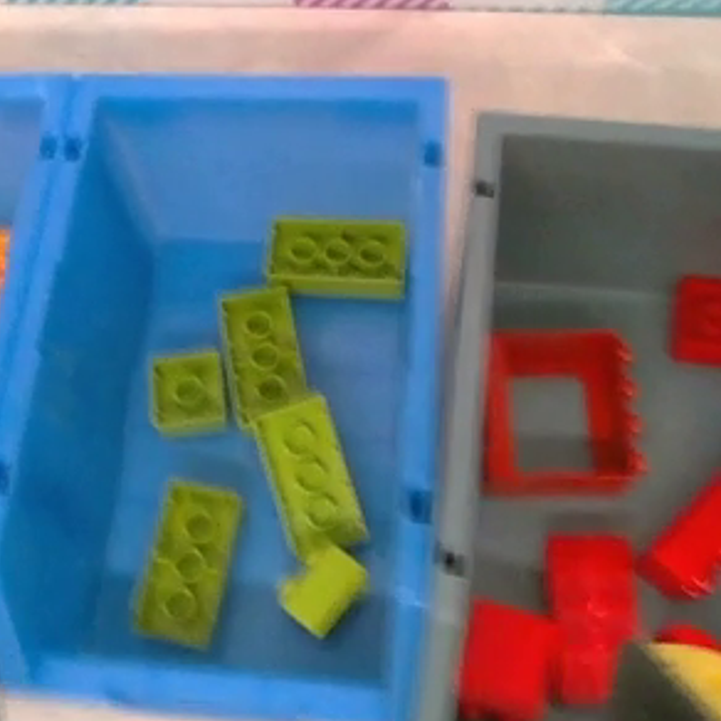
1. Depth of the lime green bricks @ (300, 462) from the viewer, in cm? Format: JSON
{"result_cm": 40.4}
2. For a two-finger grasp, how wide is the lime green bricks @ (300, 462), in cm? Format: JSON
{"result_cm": 3.1}
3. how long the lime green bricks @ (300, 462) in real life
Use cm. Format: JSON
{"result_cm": 6.0}
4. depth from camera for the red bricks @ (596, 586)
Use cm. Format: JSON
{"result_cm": 37.9}
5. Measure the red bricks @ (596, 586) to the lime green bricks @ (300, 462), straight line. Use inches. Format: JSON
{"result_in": 5.0}
